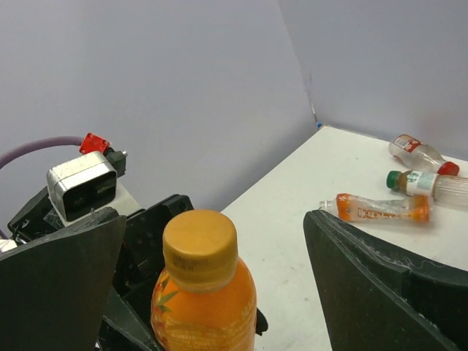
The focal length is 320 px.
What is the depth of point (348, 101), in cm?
85.9
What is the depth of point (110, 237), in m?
0.13
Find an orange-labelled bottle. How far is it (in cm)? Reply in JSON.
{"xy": [202, 303], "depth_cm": 15.9}
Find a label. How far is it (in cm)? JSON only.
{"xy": [420, 179], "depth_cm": 62.4}
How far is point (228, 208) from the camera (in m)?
0.89
